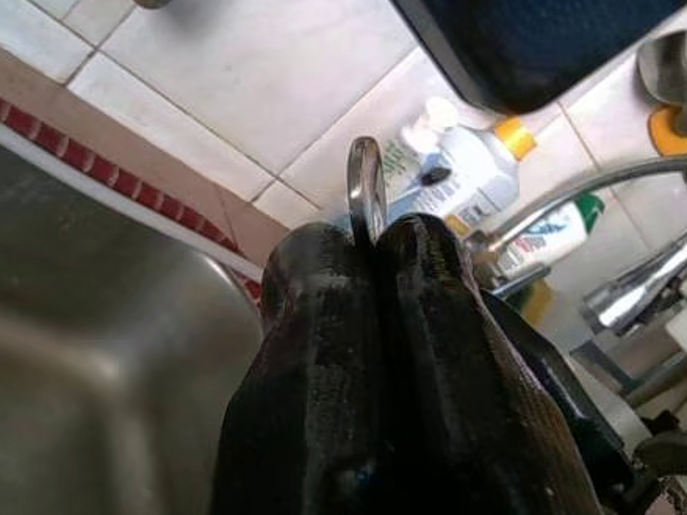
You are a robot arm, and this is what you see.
Which sits closer to the camera, point (606,324) or point (102,323), in this frame? Tell me briefly.
Answer: The nearer one is point (102,323).
How far back from the lens is point (83,385)? Tell me briefly.
Answer: 0.453 m, roughly.
How far does point (510,291) lie from the point of view of this shot? Tell me briefly.
Answer: Maybe 0.669 m.
Judging from the image, how far is point (46,47) from point (669,162)? Tell me briefly.
Answer: I'd say 0.562 m.
Which object has the greater depth, point (669,162) or point (122,509)? Tell me briefly.
Answer: Point (669,162).
